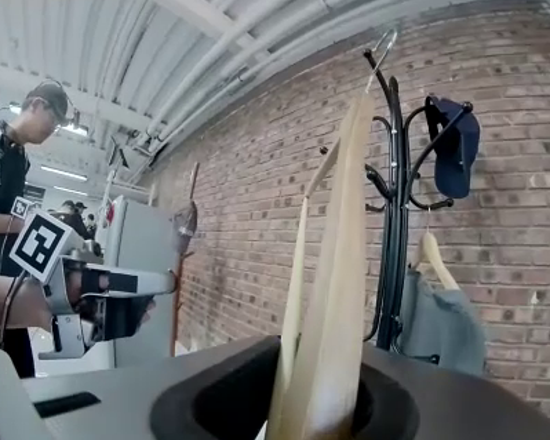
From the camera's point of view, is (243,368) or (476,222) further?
(476,222)

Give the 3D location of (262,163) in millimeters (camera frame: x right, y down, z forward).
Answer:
(-78, -345, 1256)

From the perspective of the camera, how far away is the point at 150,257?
1501 mm

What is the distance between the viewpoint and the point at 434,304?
0.300 metres

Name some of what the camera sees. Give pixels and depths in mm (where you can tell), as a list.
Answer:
- coat rack (390, 213): 430 mm
- hanger (330, 326)
- dark cap (456, 155): 422 mm

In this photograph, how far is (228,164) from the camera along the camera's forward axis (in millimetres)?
1535

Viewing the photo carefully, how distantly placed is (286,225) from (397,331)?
72.5 centimetres

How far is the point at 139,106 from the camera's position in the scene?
2.342 m

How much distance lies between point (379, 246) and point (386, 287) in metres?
0.328

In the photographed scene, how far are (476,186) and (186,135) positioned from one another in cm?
275.3

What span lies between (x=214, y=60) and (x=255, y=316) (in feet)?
5.632

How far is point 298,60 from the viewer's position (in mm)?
1261

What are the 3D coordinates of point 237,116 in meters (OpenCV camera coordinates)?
(-0.312, -0.846, 1.620)

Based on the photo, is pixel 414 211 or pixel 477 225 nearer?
pixel 477 225

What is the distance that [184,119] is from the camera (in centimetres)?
199.7

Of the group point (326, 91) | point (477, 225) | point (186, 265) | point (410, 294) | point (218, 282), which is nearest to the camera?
point (410, 294)

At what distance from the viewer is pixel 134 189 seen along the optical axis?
258.5 centimetres

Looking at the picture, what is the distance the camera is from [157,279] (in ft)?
0.721
